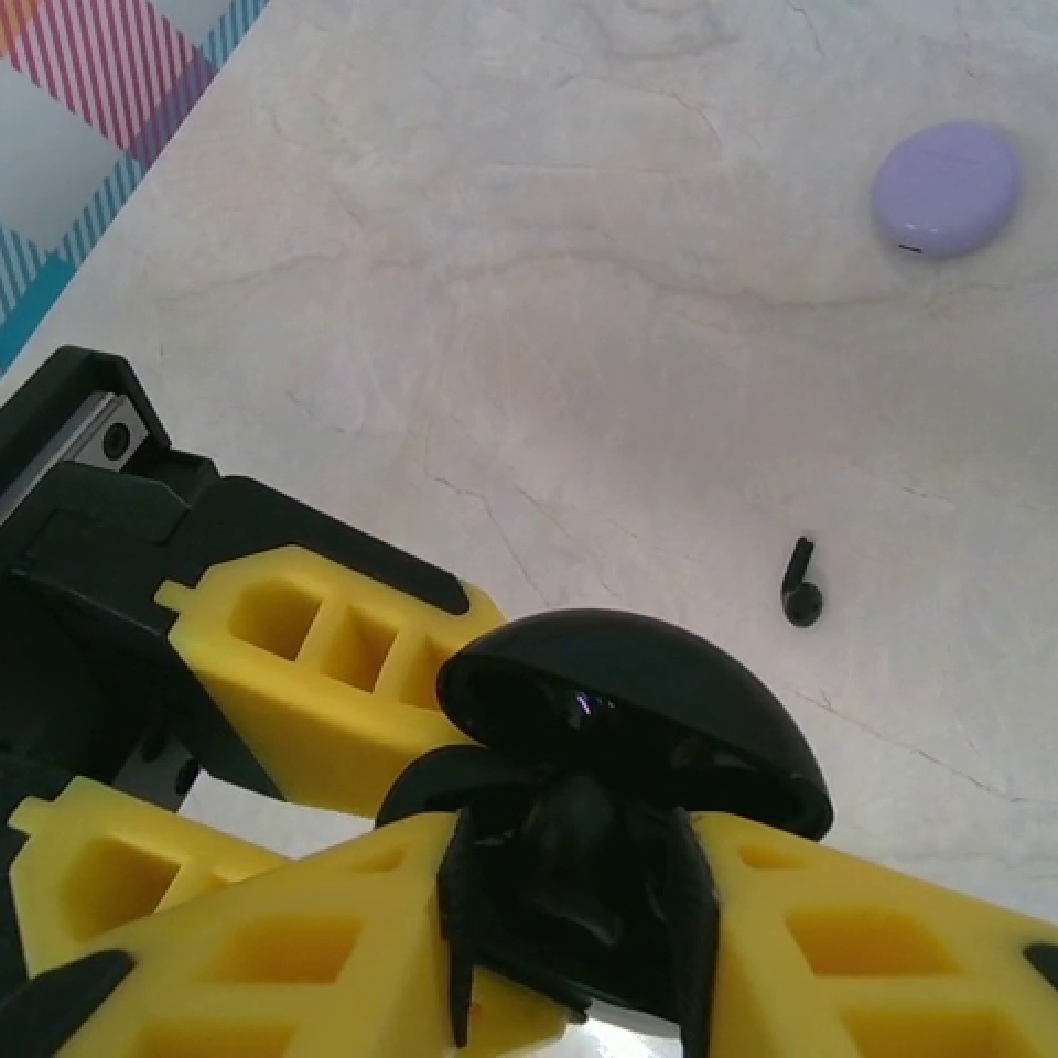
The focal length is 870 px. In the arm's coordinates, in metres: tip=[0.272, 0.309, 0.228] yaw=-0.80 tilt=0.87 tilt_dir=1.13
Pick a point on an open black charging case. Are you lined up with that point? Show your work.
Open black charging case: pixel (633, 695)
Spot straight below the gripper: (580, 857)
Offset right in the image ~ 0.008 m
Offset up in the image ~ 0.017 m
Image right, in the arm's axes = (cos(yaw), sin(yaw)) = (cos(-0.80), sin(-0.80)) = (0.697, -0.717)
Image up, in the arm's axes = (-sin(yaw), cos(yaw)) = (0.717, 0.697)
Move = offset right * image right + offset up * image up = 0.008 * (0.697, -0.717) + 0.017 * (0.717, 0.697) = (0.018, 0.006) m
Target = tip + move = (0.272, 0.309) + (0.018, 0.006) = (0.290, 0.315) m
Length of the move = sqrt(0.018**2 + 0.006**2) = 0.019 m
Lined up (within 0.02 m)? 0.019 < 0.02, so yes
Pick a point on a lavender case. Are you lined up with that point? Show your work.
Lavender case: pixel (946, 188)
Spot straight below the gripper: (580, 857)
Offset right in the image ~ 0.068 m
Offset up in the image ~ 0.218 m
Image right, in the arm's axes = (cos(yaw), sin(yaw)) = (cos(-0.80), sin(-0.80)) = (0.697, -0.717)
Image up, in the arm's axes = (-sin(yaw), cos(yaw)) = (0.717, 0.697)
Move = offset right * image right + offset up * image up = 0.068 * (0.697, -0.717) + 0.218 * (0.717, 0.697) = (0.204, 0.103) m
Target = tip + move = (0.272, 0.309) + (0.204, 0.103) = (0.476, 0.412) m
Length of the move = sqrt(0.204**2 + 0.103**2) = 0.229 m
Lined up (within 0.02 m)? 0.229 >= 0.02, so no
